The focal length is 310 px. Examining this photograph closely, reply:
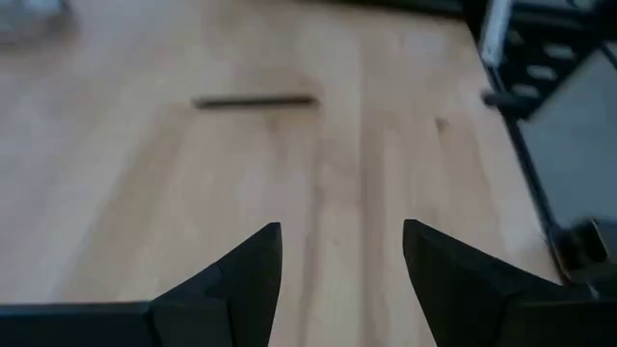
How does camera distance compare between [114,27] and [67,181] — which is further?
[114,27]

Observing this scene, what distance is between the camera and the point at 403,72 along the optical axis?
1.419ft

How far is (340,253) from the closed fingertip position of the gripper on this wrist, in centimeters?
17.1

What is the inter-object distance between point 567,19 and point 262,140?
0.57 m

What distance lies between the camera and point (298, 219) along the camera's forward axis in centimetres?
28.9

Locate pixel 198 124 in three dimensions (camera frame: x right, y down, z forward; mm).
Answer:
(-125, -57, 345)

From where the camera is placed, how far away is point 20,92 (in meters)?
0.35

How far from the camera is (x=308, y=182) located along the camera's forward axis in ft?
1.03

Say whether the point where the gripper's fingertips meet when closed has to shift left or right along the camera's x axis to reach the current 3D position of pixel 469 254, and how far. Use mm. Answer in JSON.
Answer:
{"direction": "right", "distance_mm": 29}

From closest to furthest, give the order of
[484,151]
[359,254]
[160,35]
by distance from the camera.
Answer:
1. [359,254]
2. [484,151]
3. [160,35]

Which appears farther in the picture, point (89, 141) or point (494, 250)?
point (89, 141)

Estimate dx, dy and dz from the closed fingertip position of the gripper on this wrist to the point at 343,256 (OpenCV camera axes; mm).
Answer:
(18, 51, 162)

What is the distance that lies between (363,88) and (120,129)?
0.952ft

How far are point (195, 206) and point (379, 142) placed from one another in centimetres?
20.6

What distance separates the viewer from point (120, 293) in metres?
0.24

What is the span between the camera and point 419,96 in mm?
406

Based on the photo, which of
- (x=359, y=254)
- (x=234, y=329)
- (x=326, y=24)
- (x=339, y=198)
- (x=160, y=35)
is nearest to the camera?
(x=234, y=329)

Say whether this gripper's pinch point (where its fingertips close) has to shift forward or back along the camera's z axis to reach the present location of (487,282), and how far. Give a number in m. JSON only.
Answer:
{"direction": "back", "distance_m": 0.047}

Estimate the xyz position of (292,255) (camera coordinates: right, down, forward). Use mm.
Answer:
(-16, 68, 268)

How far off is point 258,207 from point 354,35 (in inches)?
12.83

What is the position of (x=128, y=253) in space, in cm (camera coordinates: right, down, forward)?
(-15.1, 6.3, 25.7)

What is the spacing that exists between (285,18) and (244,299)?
49.9 cm

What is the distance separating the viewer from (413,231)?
0.10m

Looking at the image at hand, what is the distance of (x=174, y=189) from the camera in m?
0.29

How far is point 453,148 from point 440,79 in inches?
5.04

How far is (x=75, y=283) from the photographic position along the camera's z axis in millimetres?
239

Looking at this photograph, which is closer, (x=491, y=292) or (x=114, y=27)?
(x=491, y=292)
